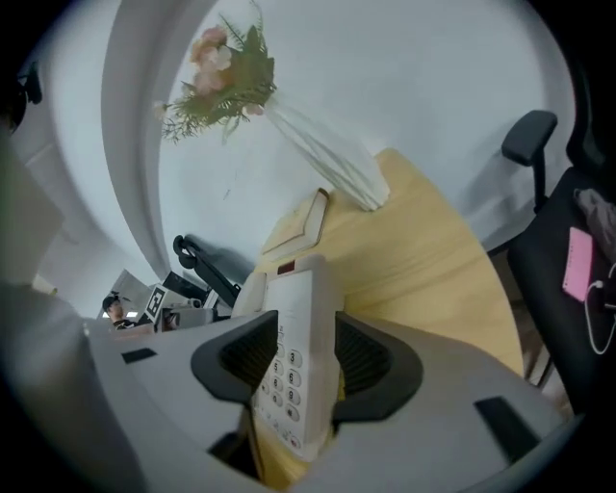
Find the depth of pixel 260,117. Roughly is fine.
28 cm
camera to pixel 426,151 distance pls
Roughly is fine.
27 cm
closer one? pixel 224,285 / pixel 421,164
Pixel 421,164
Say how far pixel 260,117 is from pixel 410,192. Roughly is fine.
37 cm
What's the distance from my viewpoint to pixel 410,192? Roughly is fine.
18 cm
